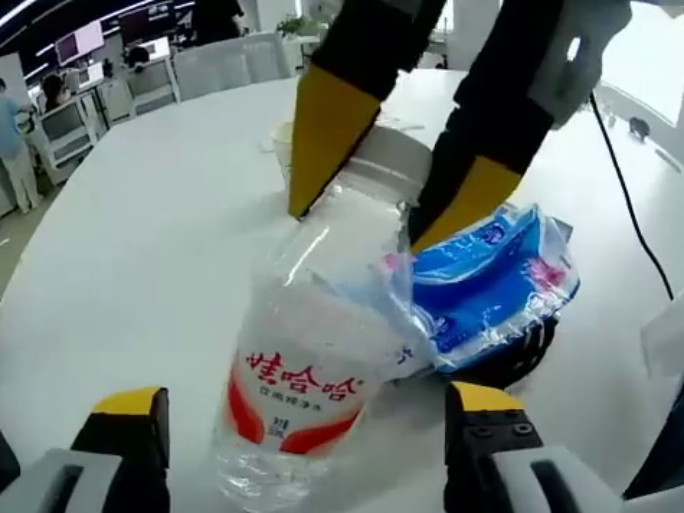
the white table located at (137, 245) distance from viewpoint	29 centimetres
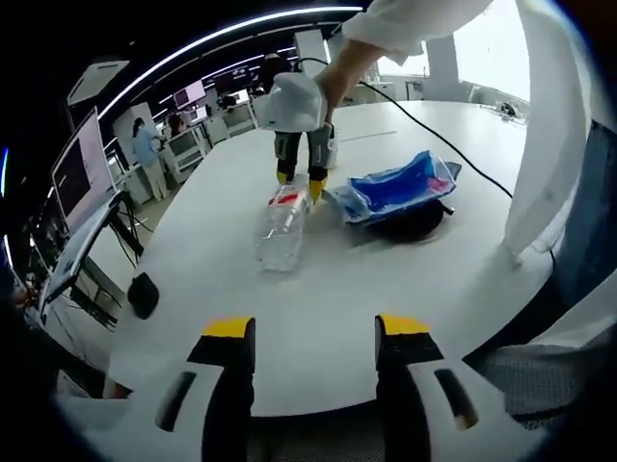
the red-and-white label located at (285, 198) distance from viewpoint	27 centimetres
